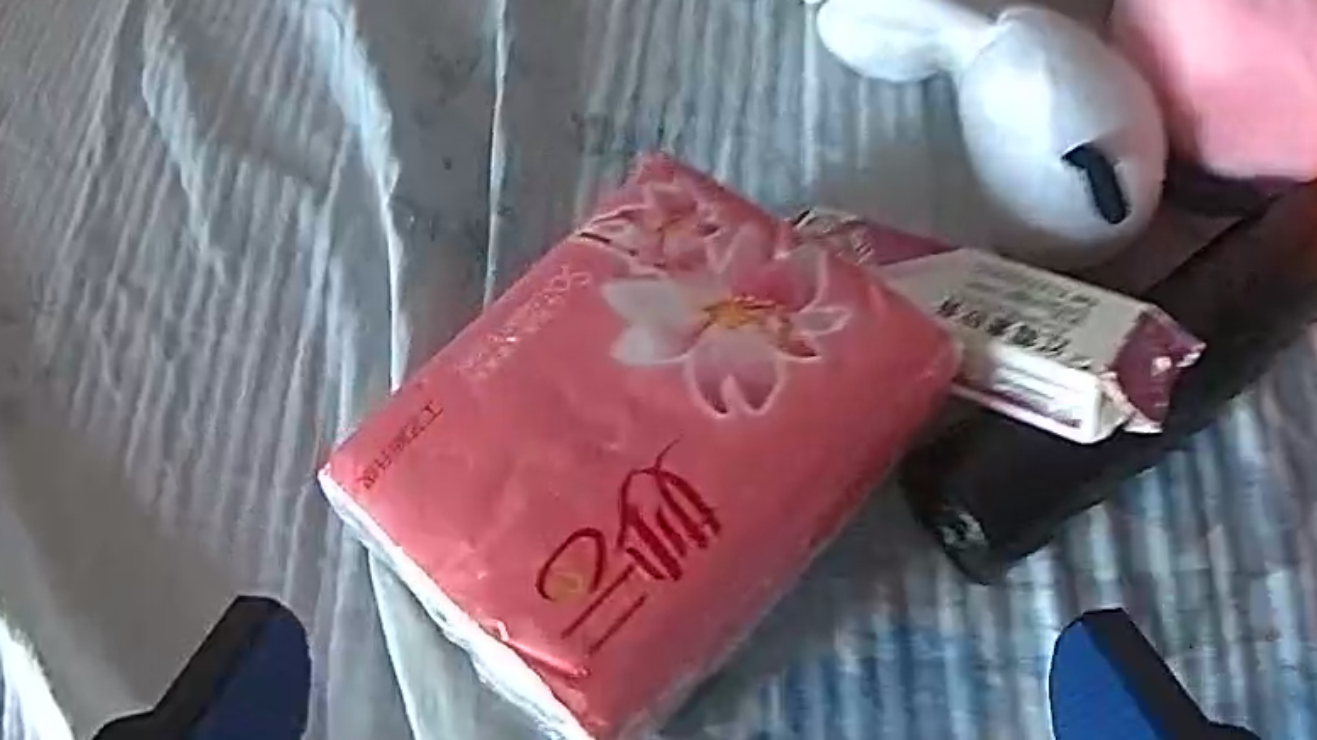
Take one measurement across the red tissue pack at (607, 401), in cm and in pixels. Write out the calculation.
Actual size ≈ 8.7 cm
Edge pixels: (498, 299), (798, 579)
Size in pixels = √((798 - 498)² + (579 - 299)²) = 410 px
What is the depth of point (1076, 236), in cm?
25.3
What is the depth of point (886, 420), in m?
0.212
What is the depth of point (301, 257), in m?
0.302
